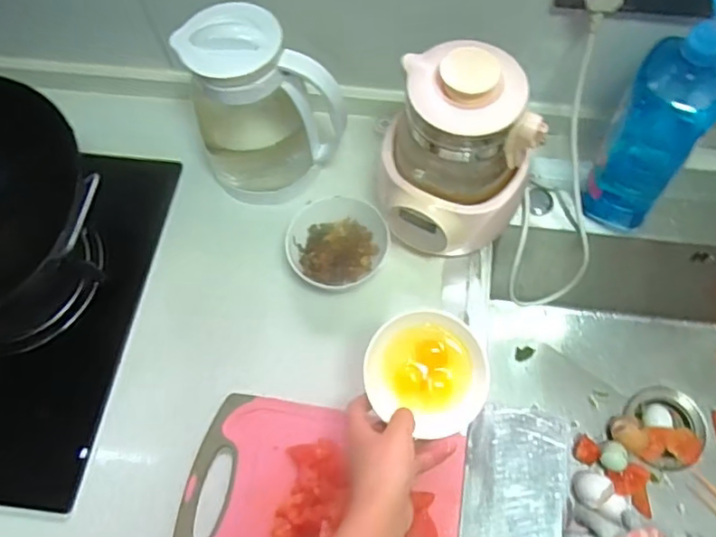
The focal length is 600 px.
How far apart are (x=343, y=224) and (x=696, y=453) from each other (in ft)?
1.845

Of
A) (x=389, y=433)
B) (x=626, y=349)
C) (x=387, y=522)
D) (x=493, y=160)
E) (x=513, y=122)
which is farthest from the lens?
(x=626, y=349)

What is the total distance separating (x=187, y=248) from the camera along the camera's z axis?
2.369 feet

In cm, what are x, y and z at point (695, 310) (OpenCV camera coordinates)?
(48.8, 6.1, 83.9)

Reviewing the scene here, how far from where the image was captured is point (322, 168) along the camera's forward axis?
764 millimetres

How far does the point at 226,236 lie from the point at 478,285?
0.303 metres

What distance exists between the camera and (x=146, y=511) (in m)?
0.603

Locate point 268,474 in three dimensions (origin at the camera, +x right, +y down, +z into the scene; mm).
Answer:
(-89, 206, 609)

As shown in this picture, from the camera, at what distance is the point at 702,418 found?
791 mm

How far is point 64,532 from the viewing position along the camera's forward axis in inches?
23.51

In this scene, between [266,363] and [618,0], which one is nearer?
[618,0]

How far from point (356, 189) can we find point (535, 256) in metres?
0.265

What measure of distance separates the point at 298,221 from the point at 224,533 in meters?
0.330

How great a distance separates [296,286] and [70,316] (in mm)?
256

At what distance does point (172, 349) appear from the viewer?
670 millimetres

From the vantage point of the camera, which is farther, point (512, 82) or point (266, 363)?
point (266, 363)

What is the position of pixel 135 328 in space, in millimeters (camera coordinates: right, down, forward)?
(-246, 67, 685)

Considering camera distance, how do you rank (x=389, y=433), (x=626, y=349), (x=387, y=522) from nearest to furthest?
(x=387, y=522), (x=389, y=433), (x=626, y=349)

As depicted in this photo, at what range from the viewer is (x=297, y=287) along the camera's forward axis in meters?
0.695

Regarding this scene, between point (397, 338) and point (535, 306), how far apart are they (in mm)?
357

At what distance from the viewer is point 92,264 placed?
2.260ft

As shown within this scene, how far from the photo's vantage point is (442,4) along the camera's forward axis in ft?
3.077

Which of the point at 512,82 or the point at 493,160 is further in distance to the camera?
the point at 493,160
